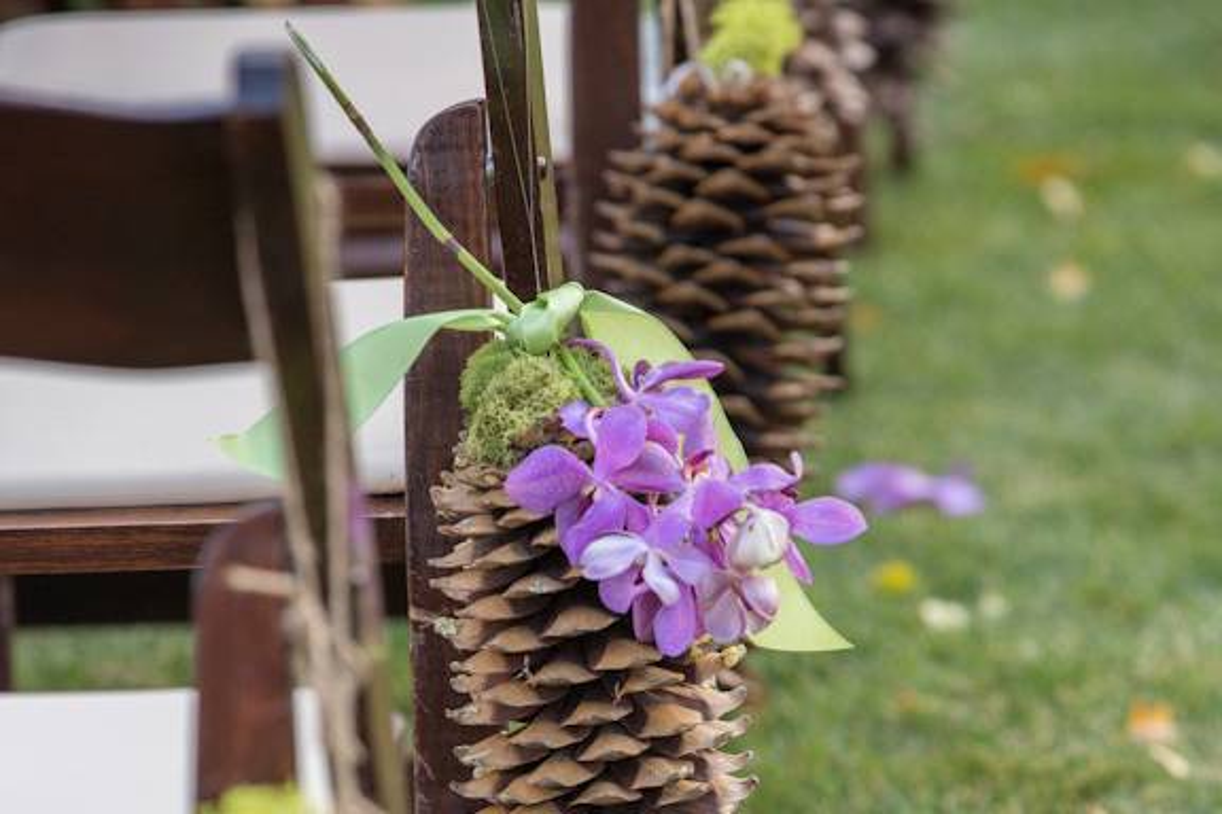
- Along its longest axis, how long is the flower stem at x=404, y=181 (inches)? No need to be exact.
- 5 inches.
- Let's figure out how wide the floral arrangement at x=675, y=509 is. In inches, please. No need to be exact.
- 4 inches.
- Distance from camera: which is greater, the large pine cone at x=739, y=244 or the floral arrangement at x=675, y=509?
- The large pine cone.
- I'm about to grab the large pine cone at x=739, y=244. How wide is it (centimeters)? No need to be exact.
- 14 centimeters.
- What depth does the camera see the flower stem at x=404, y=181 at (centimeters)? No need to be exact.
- 102 centimeters.
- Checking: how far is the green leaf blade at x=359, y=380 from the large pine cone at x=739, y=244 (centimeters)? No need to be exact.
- 48 centimeters.
